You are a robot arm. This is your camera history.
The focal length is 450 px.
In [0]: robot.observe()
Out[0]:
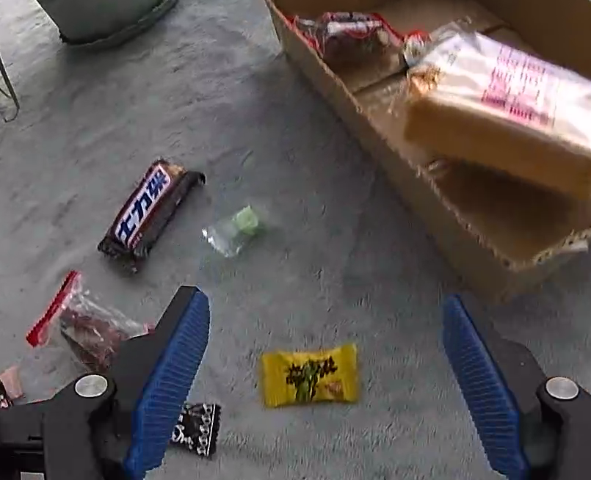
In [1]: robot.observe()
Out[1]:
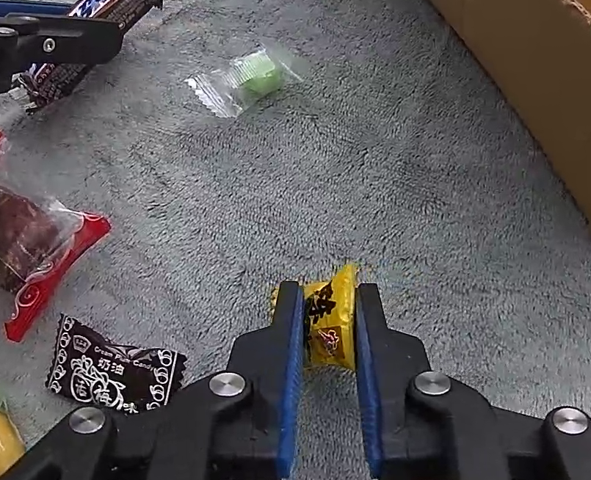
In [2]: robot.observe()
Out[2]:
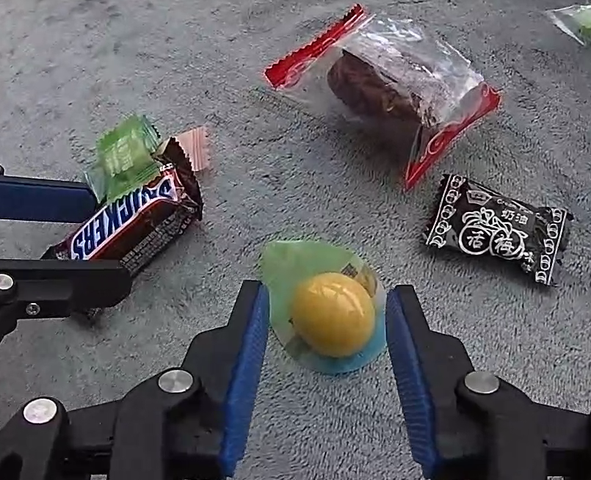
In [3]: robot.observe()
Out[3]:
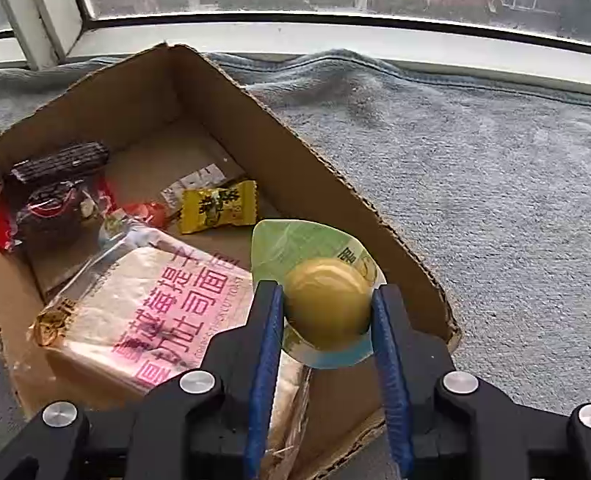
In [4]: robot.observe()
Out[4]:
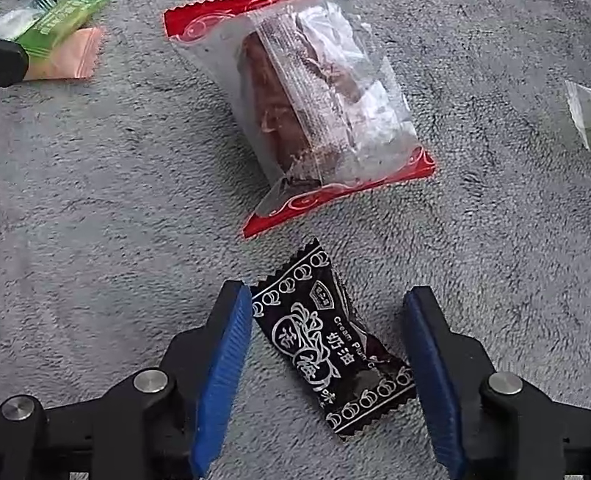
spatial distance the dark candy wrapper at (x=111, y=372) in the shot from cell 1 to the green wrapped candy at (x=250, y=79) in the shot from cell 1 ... 11.3 cm
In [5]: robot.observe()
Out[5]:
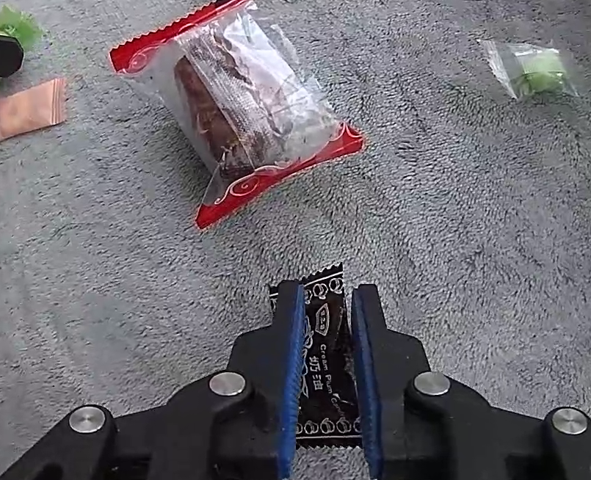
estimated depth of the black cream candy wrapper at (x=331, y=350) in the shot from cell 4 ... 12.1 cm
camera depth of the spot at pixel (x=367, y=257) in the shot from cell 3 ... 13.9 cm
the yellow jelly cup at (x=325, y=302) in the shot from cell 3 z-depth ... 12.2 cm
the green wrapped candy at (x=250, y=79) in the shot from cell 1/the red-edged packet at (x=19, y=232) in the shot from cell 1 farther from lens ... the green wrapped candy
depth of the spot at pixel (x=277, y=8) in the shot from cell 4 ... 10.9 cm
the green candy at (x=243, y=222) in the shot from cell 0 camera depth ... 25.8 cm
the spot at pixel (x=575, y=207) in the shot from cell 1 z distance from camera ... 13.7 cm
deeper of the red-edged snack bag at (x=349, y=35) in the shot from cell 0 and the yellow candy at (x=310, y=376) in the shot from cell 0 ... the red-edged snack bag
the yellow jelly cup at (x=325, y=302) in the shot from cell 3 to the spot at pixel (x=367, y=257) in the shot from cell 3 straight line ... 2.5 cm
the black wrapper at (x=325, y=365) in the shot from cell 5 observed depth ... 11.8 cm
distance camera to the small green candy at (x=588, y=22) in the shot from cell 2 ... 15.8 cm
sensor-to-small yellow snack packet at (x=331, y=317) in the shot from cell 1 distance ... 11.6 cm
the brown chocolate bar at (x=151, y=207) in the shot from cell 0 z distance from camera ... 26.7 cm
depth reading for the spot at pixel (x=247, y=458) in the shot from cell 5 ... 6.8 cm
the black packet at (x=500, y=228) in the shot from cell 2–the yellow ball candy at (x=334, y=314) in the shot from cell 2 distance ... 6.2 cm
